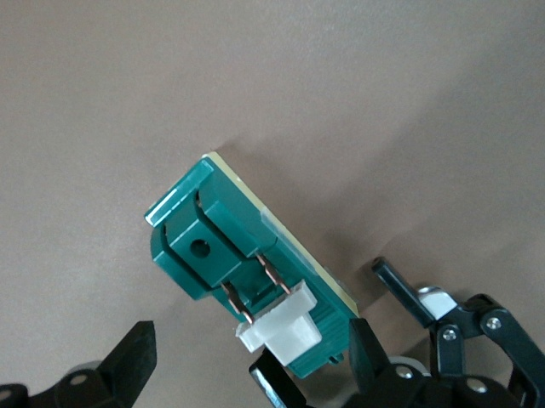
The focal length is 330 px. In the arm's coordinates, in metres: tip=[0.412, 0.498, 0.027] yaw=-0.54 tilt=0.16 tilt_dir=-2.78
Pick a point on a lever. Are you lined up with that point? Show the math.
Lever: pixel (281, 332)
Where the gripper would land: (252, 325)
Offset right in the picture ≈ 0.015 m
Offset up in the picture ≈ 0.008 m, after correcting for the viewing angle (in raw pixels, the point is below the landing spot)
Picture right, in the arm's axes = (cos(yaw), sin(yaw)) = (cos(-0.54), sin(-0.54)) = (0.858, -0.514)
Picture up, in the arm's axes = (-sin(yaw), cos(yaw)) = (0.514, 0.858)
Move = offset right × picture right + offset up × picture up = 0.015 × (0.858, -0.514) + 0.008 × (0.514, 0.858) = (0.017, -0.001) m
Target = tip + move = (0.412, 0.498) + (0.017, -0.001) = (0.429, 0.497) m
Length of the move = √(0.017² + (-0.001)²) = 0.017 m
Lined up (within 0.02 m)? 0.017 < 0.02, so yes
